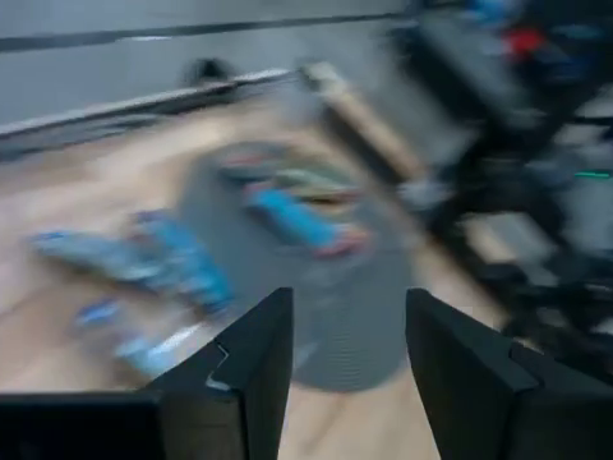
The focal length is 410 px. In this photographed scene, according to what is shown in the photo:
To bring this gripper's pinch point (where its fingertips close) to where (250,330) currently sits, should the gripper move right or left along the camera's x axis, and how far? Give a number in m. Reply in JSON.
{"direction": "left", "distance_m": 0.022}

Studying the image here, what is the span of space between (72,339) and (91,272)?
63mm

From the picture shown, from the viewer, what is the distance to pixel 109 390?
331 millimetres

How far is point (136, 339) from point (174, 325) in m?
0.04

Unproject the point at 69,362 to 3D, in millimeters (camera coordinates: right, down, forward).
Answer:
(-189, 105, 328)

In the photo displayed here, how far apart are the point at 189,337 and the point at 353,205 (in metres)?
0.33

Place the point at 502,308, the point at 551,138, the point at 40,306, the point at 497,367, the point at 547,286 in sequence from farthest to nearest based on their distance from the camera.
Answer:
1. the point at 502,308
2. the point at 551,138
3. the point at 547,286
4. the point at 40,306
5. the point at 497,367

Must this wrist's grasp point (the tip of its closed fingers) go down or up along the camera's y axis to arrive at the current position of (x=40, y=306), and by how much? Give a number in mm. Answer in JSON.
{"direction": "down", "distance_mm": 43}

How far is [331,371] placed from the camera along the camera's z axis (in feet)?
1.44

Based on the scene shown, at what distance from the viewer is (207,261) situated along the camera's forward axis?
441mm

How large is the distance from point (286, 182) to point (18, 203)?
12.33 inches

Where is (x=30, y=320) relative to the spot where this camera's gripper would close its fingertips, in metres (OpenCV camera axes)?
(-0.234, 0.052, 0.222)

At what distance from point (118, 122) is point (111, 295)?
22.4 cm

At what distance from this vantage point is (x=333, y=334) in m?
0.47

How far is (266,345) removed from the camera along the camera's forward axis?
2.87 inches

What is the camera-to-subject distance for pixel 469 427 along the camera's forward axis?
7.1cm

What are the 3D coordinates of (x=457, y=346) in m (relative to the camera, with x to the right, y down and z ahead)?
(0.027, 0.021, 0.074)

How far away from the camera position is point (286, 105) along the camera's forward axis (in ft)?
2.27

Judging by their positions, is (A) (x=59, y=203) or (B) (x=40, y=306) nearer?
(B) (x=40, y=306)

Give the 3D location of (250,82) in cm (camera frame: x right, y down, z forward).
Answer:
(-9.1, -24.0, 67.6)

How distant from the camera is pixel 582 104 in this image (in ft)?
1.78

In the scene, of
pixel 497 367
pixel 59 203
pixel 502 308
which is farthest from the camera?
pixel 502 308

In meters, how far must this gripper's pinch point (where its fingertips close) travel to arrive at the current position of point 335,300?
0.40

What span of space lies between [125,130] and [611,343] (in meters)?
0.57

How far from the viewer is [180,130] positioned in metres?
0.54

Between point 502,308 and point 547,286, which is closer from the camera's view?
point 547,286

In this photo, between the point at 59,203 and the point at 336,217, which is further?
the point at 336,217
